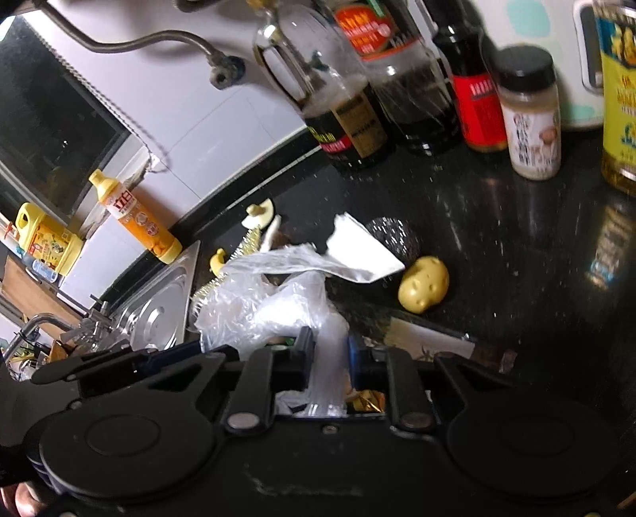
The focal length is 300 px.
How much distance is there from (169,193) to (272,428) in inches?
21.82

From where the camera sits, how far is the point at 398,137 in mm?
330

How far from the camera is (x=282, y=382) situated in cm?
9.0

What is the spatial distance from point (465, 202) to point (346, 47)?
9.14 inches

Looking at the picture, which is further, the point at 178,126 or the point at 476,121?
the point at 178,126

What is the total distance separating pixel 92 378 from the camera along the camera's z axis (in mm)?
129

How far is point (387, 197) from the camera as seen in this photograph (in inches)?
12.63

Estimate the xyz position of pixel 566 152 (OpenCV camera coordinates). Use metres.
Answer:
(0.249, -0.115, 0.218)

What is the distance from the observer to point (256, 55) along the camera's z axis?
10.59 inches

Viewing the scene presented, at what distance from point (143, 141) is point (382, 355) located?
20.06 inches

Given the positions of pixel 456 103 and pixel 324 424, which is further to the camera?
pixel 456 103

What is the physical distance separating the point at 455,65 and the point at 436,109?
2.86 inches

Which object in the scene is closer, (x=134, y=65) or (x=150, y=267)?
(x=134, y=65)

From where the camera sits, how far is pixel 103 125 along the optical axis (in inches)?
18.19

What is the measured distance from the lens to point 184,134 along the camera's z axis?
0.420 meters

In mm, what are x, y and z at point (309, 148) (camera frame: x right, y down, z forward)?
(-32, -192, 472)

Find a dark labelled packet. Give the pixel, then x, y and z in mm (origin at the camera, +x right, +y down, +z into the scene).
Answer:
(429, 341), at (68, 54, 186)

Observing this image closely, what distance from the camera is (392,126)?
0.323m
